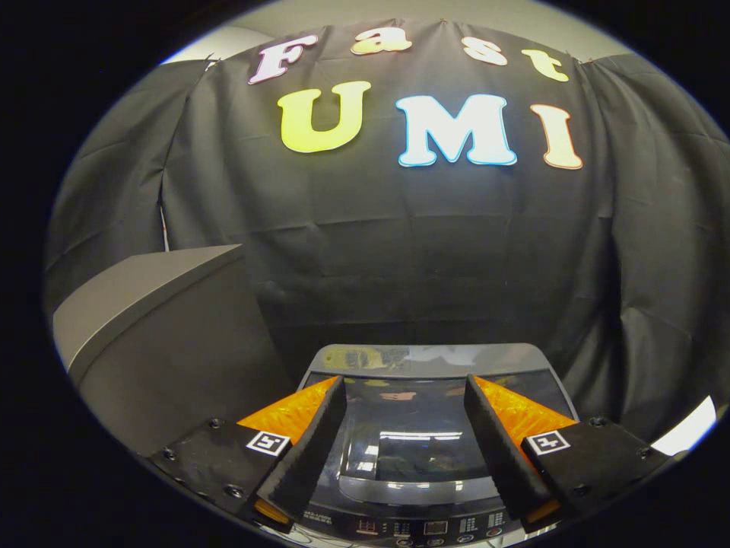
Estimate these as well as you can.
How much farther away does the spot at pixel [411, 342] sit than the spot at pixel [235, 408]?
From the camera, the spot at pixel [411, 342] is more distant than the spot at pixel [235, 408] by 62.7 centimeters.
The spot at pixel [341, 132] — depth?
From the lens, the spot at pixel [341, 132] is about 67.0 centimeters away.
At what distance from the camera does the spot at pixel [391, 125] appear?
The spot at pixel [391, 125] sits 63.0 centimeters from the camera.
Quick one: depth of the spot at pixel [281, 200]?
The camera sees the spot at pixel [281, 200] at a depth of 75.5 centimeters.
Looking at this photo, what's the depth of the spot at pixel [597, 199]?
The spot at pixel [597, 199] has a depth from the camera of 51.2 centimeters.
